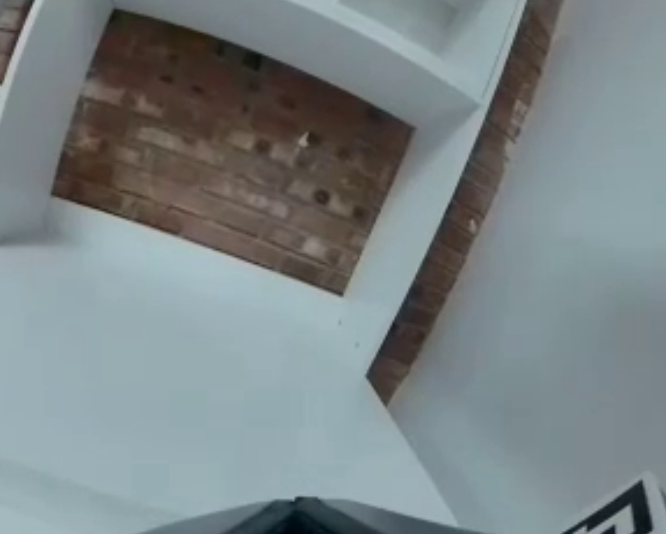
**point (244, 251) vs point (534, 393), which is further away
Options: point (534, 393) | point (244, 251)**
point (244, 251)

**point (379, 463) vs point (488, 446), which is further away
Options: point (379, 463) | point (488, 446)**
point (488, 446)

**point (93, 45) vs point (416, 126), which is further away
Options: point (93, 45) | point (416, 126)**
point (416, 126)

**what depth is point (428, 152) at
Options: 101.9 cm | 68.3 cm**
68.3 cm

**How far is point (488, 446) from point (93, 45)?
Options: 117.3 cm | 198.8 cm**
117.3 cm

